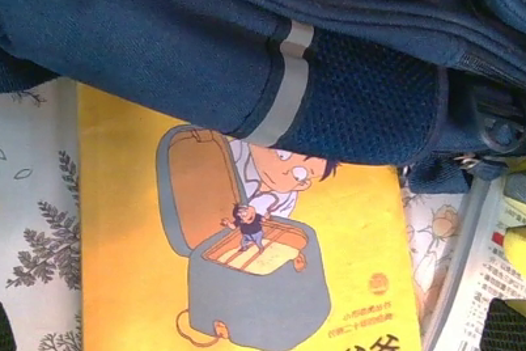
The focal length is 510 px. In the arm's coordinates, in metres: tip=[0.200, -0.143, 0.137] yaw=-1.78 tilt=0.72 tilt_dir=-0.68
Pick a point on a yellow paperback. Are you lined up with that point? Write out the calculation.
Yellow paperback: pixel (130, 257)
Going straight down, the gripper lands at: (139, 278)
Error right in the image ≈ -0.004 m
Error up in the image ≈ 0.007 m
Image right, in the arm's axes = (cos(yaw), sin(yaw)) = (cos(-1.78), sin(-1.78)) = (-0.208, -0.978)
Image up, in the arm's axes = (-sin(yaw), cos(yaw)) = (0.978, -0.208)
Move = error right × image right + error up × image up = -0.004 × (-0.208, -0.978) + 0.007 × (0.978, -0.208) = (0.008, 0.002) m
Target = tip + move = (0.200, -0.143) + (0.008, 0.002) = (0.208, -0.141) m
Length of the move = √(0.008² + 0.002²) = 0.008 m
Lined up (within 0.02 m)? 0.008 < 0.02, so yes
